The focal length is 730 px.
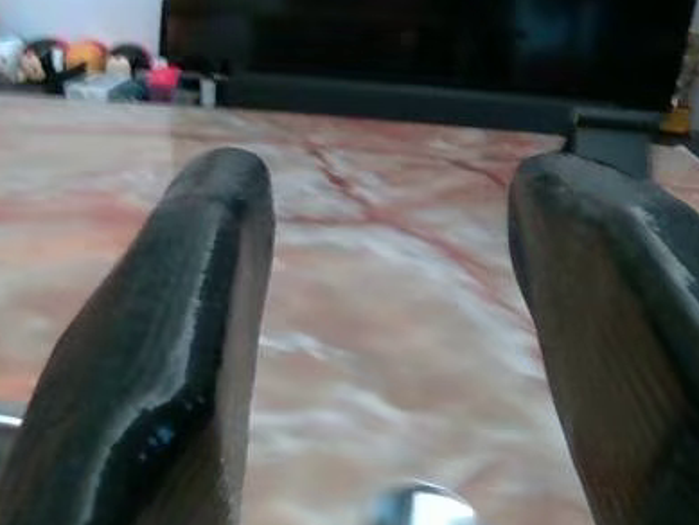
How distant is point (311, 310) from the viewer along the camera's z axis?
394 millimetres

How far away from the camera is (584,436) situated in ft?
0.262

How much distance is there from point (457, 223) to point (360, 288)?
0.136m

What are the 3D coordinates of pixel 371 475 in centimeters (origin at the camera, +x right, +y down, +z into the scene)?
(0.8, 7.9, 27.9)

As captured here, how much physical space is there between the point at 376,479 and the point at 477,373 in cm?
9.2

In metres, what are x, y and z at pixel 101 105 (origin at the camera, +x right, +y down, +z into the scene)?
(-0.297, -0.188, 0.848)

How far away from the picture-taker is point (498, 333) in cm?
38.5

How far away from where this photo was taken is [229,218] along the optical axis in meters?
0.073

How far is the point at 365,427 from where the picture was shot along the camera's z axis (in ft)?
1.004

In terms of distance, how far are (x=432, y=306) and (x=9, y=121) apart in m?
0.575

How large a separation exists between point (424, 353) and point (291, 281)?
0.326ft

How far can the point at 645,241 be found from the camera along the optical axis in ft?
0.231

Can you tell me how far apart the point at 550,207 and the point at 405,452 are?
0.728ft

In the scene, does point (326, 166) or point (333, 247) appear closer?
point (333, 247)

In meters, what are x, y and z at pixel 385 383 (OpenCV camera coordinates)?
(0.016, 0.054, 0.336)

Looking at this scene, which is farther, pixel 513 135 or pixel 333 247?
pixel 513 135

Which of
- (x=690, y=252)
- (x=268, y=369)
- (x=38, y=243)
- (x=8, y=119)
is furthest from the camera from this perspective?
(x=8, y=119)

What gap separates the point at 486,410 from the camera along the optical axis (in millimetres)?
322

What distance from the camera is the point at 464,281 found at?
0.439 metres

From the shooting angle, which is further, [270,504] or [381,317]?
[381,317]

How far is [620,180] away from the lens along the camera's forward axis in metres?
0.083

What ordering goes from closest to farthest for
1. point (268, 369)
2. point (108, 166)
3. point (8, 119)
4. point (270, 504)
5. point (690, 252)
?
point (690, 252), point (270, 504), point (268, 369), point (108, 166), point (8, 119)

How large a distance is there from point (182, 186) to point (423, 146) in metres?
0.667
